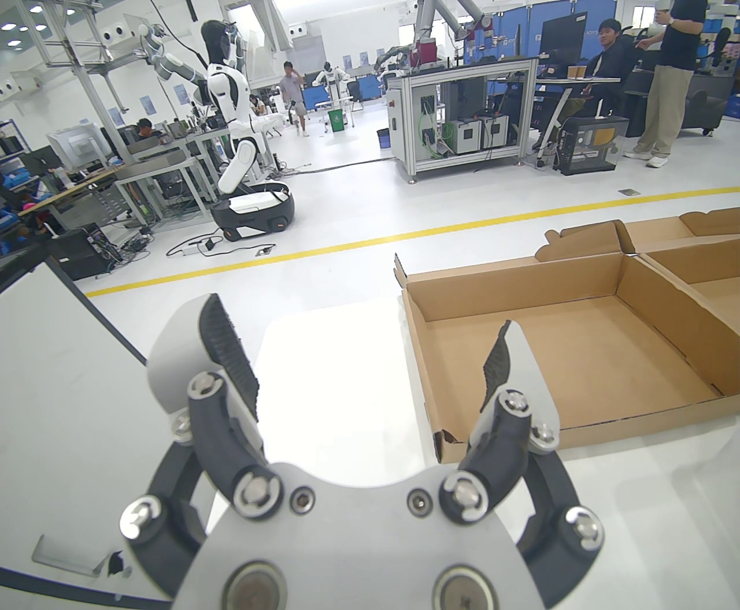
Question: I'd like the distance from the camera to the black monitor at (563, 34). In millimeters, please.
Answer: 2170mm

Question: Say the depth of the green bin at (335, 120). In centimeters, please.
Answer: 670.9cm

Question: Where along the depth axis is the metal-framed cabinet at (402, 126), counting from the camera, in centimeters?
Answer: 274.3cm

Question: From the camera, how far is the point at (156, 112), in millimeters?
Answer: 4950mm

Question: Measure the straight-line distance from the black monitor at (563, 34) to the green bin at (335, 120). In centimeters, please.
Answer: 562.2cm

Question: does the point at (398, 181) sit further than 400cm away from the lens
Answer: No

